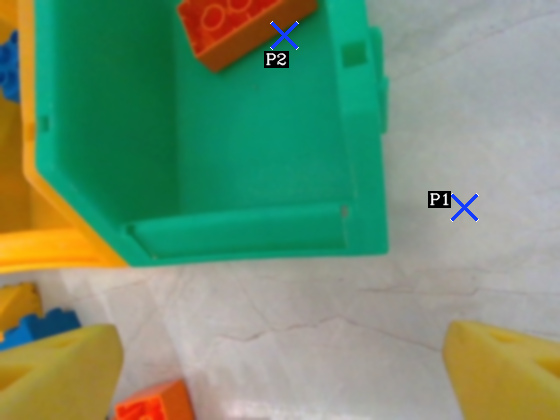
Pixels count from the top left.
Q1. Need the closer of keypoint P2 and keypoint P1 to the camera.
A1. Keypoint P1 is nearer.

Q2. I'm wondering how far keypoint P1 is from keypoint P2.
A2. The distance is about 0.123 m.

